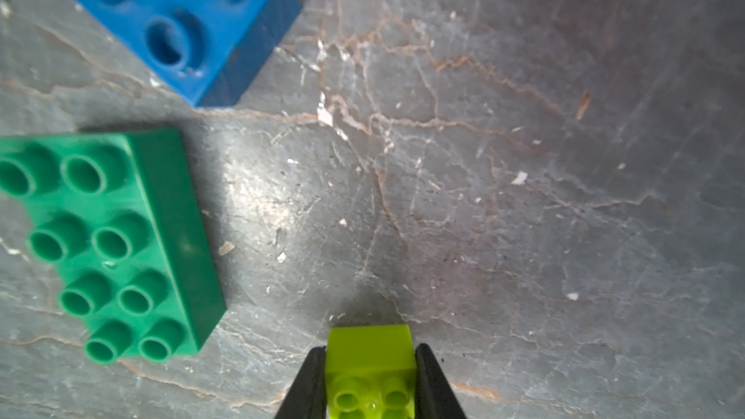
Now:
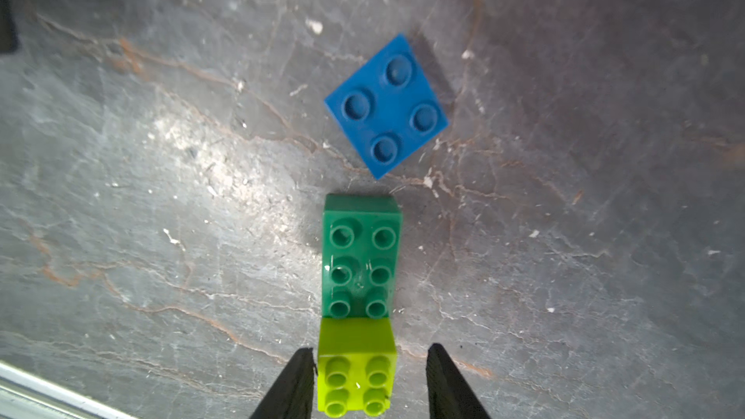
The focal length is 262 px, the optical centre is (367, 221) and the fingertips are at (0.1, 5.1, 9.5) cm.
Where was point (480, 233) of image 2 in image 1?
[429, 188]
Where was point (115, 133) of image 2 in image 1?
out of view
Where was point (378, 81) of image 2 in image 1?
out of view
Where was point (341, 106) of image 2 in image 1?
out of view
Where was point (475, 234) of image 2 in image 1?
[422, 190]
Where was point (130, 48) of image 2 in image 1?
out of view
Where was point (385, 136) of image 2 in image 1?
[161, 15]
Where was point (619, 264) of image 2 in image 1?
[680, 211]
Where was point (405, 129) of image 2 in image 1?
[207, 3]
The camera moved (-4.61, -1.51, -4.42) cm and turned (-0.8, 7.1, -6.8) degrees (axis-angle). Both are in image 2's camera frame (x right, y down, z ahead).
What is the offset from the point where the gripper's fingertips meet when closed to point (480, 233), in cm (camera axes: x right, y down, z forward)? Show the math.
In image 1: (429, 188)
Lens distortion: small
With the camera's turn undone = (429, 188) rotated by (0.8, -7.1, 6.8) degrees = (399, 191)
Disparity in x = 399 - 480 = -81 px
Pixels from centre = 399 - 367 = 32 px
Depth = (focal length · move right - pixels from centre · move ahead) / disparity = (262 · (-4.61) - 32 · (-4.42)) / (-81) = (-1207.82 - (-141.44)) / (-81) = -1066.38 / (-81) = 13.2 cm
Right of the camera = (x - centre x) · depth / focal length = (480 - 367) · 13.2 / 262 = 5.7 cm
Down from the camera = (y - centre y) · depth / focal length = (233 - 221) · 13.2 / 262 = 0.6 cm
From the fingertips = (right, down, depth) - fingertips = (5.7, 0.6, 13.2) - (0.1, 5.1, 9.5) = (5.6, -4.5, 3.7) cm
Between the fingers? no
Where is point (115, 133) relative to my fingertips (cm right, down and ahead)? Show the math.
In image 1: out of view, so can't triangulate
Estimated depth ≈ 10.1 cm
Right of the camera ≈ -9.7 cm
Down from the camera ≈ -3.1 cm
From the fingertips = (right, down, depth) - fingertips = (-9.7, -3.1, 10.1) - (0.1, 5.1, 9.5) = (-9.8, -8.2, 0.6) cm
Between the fingers? no
